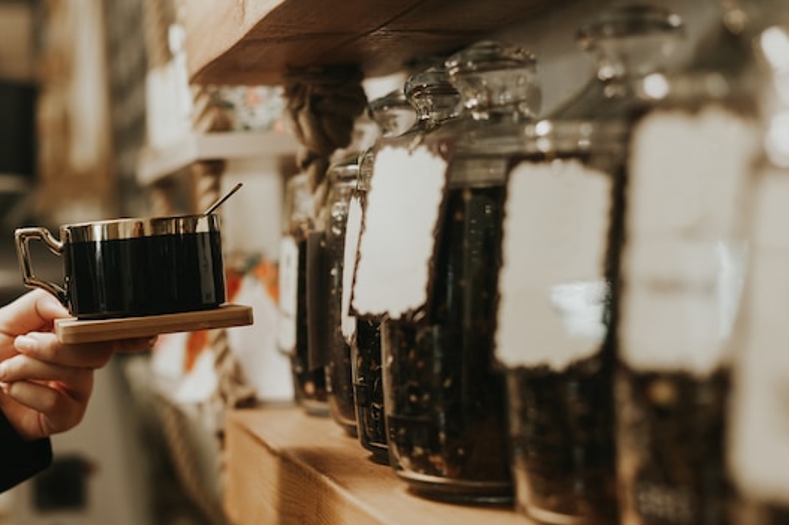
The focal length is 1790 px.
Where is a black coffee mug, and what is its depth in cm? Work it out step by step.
Position in the image: (132, 265)
Edges: (21, 265), (222, 266)
Size in the image = √((222 - 21)² + (266 - 265)²) = 201 px
Actual size ≈ 13.0 cm
Depth = focal length · actual size / size in the image = 1790 · 13.0 / 201 = 115.8 cm
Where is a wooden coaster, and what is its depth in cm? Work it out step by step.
Position in the image: (150, 325)
Edges: (56, 332), (250, 314)
Size in the image = √((250 - 56)² + (332 - 314)²) = 195 px
Actual size ≈ 12.5 cm
Depth = focal length · actual size / size in the image = 1790 · 12.5 / 195 = 114.7 cm
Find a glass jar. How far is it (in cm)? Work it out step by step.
Position in the image: (463, 298)
Edges: (436, 495), (490, 42)
Size in the image = √((490 - 436)² + (495 - 42)²) = 456 px
Actual size ≈ 24.9 cm
Depth = focal length · actual size / size in the image = 1790 · 24.9 / 456 = 97.7 cm
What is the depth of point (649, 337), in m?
0.79
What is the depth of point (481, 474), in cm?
98.0
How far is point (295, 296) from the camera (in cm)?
131.5
